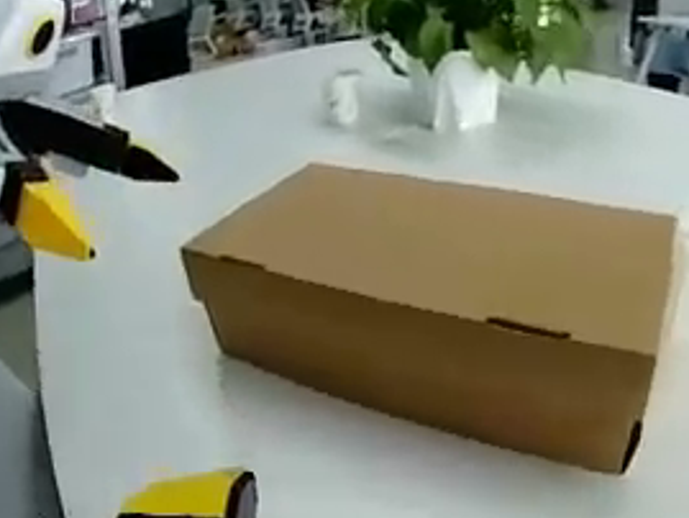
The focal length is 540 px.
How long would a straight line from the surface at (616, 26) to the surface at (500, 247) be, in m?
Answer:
5.624m
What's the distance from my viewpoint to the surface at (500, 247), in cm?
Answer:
30.3cm
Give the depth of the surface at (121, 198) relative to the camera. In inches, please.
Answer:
28.4in
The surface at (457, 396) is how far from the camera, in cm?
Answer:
28.2cm
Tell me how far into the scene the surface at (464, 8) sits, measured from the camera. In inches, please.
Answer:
26.7in
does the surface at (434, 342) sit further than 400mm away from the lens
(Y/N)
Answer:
N
